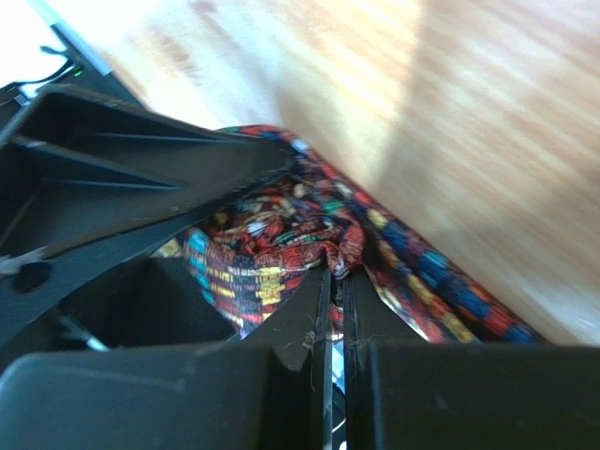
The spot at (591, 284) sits 73 millimeters from the camera.
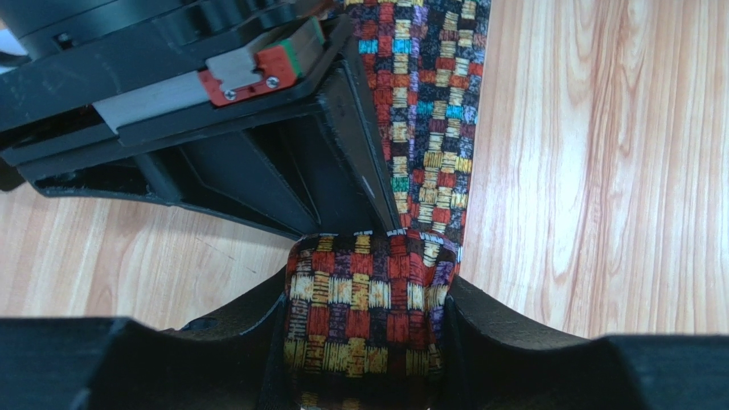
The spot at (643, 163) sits 155 millimeters from the camera.
